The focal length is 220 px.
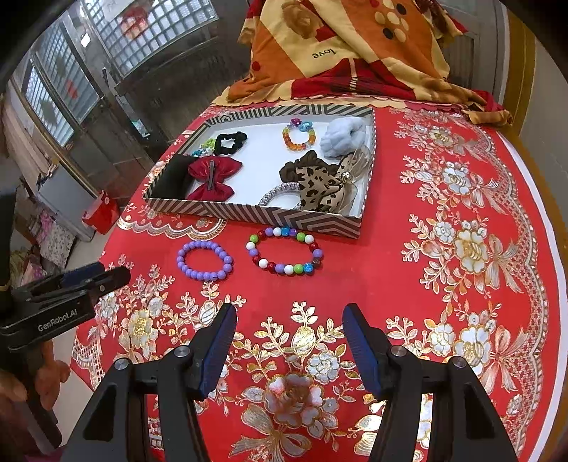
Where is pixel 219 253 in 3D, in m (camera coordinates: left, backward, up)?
(0.073, -0.233, -0.002)

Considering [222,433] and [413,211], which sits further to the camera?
[413,211]

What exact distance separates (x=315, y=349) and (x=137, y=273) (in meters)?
0.266

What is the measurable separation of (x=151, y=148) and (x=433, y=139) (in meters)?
1.352

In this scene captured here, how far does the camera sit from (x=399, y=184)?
0.233m

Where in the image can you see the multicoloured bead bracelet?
[285,251]

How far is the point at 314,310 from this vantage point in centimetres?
19.0

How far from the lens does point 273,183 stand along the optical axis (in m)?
0.274

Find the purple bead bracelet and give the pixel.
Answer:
(205, 259)

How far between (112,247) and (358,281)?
0.400m

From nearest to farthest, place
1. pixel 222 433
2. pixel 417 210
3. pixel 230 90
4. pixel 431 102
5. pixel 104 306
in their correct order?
pixel 222 433, pixel 417 210, pixel 104 306, pixel 431 102, pixel 230 90

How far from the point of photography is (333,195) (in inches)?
8.09

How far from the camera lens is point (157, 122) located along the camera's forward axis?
88.4cm

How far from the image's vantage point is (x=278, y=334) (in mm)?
187

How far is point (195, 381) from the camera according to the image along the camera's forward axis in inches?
2.47

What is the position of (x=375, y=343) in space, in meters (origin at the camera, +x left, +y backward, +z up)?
(-0.037, -0.080, -0.038)

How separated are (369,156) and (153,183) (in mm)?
332

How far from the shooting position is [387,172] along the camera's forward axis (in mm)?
247

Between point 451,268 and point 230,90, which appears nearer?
point 451,268
